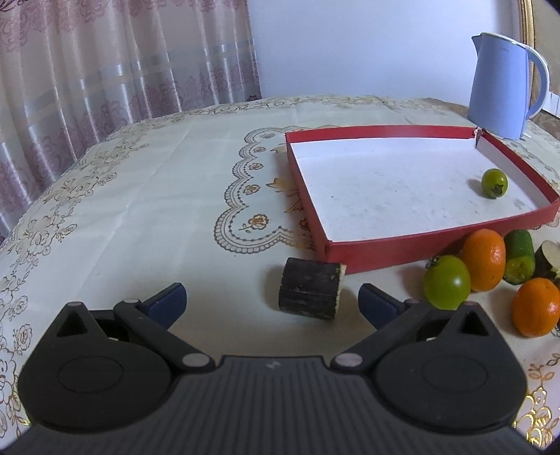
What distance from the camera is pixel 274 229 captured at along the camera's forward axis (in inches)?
8.53

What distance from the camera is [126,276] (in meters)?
0.188

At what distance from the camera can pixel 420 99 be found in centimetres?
55.2

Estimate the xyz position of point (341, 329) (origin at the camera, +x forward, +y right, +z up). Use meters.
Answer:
(0.142, 0.040, -0.064)

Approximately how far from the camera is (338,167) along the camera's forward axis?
28.0 cm

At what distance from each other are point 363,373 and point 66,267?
0.271 meters

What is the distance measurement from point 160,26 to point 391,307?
3.243 feet

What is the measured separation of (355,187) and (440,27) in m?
1.044

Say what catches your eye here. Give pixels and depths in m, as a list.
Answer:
- dark cut chunk (310, 294): 0.135 m
- red tray (402, 245): 0.152 m

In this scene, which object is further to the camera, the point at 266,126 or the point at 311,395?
the point at 266,126

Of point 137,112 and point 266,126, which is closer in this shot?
point 266,126

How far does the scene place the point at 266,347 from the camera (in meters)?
0.138

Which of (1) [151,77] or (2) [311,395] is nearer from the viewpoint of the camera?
(2) [311,395]

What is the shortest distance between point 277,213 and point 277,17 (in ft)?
3.807

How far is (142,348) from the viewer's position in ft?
0.196

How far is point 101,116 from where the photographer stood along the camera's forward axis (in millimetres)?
644

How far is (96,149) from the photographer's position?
1.569ft

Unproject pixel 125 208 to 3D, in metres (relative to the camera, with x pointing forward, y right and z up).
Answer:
(0.267, -0.169, 0.015)
